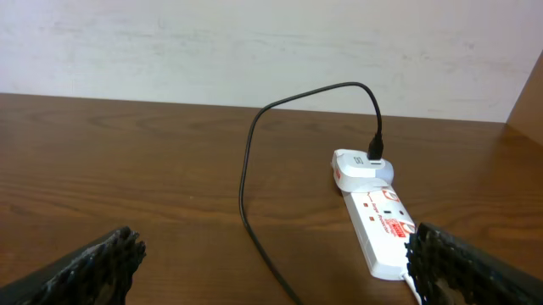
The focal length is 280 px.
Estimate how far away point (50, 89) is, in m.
0.59
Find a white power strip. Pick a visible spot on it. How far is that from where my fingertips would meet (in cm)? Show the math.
Where the fingertips would meet: pixel (268, 252), depth ≈ 9.5 cm
White power strip: pixel (383, 224), depth ≈ 29.9 cm
Ahead = object depth - fingertip depth = 29.9 - 9.5 = 20.4 cm
Right of the fingertips ≈ 12.6 cm
Down from the fingertips ≈ 4.5 cm
Straight-line distance = √(ahead² + right² + down²) = √(20.4² + 12.6² + 4.5²) = 24.4 cm
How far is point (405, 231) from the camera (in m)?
0.29
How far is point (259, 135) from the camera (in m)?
0.50
